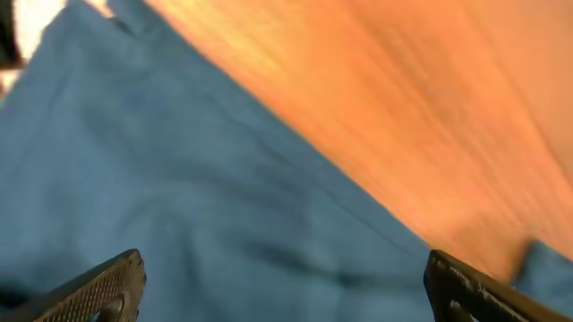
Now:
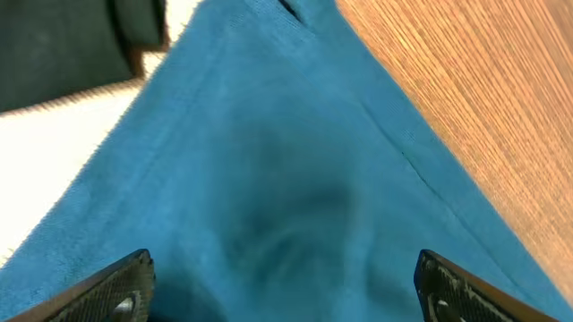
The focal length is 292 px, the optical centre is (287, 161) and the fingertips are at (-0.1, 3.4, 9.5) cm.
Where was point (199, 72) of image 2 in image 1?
[53, 85]
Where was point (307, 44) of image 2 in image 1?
[141, 53]
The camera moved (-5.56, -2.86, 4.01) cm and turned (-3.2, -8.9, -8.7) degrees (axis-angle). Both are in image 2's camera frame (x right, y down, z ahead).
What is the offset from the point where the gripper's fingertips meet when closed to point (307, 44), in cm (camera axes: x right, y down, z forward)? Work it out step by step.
Match in image 1: (141, 53)
Lens distortion: small
With the camera's turn undone = (141, 53) rotated by (3.2, 8.9, 8.7) degrees = (209, 24)
Disparity in x = 209 - 307 = -98 px
Pixels from centre = 209 - 287 = -78 px
Depth = (focal length · move right - pixels from centre · move ahead) / disparity = (292 · (-5.56) - (-78) · 4.01) / (-98) = (-1623.52 - (-312.78)) / (-98) = -1310.74 / (-98) = 13.4 cm
Right of the camera = (x - centre x) · depth / focal length = (307 - 287) · 13.4 / 292 = 0.9 cm
Down from the camera = (y - centre y) · depth / focal length = (44 - 161) · 13.4 / 292 = -5.4 cm
Offset = (right, down, depth) - fingertips = (0.9, -5.4, 13.4) - (-0.1, 3.4, 9.5) = (1.0, -8.8, 3.9) cm
Between the fingers? no
